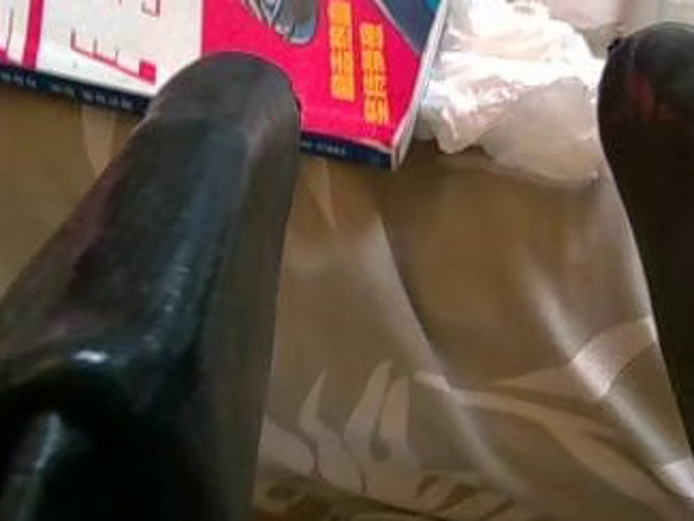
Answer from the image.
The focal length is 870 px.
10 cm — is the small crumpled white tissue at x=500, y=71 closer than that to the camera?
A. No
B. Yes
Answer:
A
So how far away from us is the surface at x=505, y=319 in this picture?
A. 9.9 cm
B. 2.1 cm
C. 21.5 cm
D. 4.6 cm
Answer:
C
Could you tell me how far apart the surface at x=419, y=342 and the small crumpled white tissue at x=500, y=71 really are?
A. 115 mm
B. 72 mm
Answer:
B
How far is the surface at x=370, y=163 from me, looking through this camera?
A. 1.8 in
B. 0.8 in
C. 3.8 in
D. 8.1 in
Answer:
D
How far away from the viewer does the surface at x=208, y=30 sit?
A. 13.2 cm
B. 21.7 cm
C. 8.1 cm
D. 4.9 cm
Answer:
B
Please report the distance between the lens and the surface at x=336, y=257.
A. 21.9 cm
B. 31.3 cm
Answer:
A
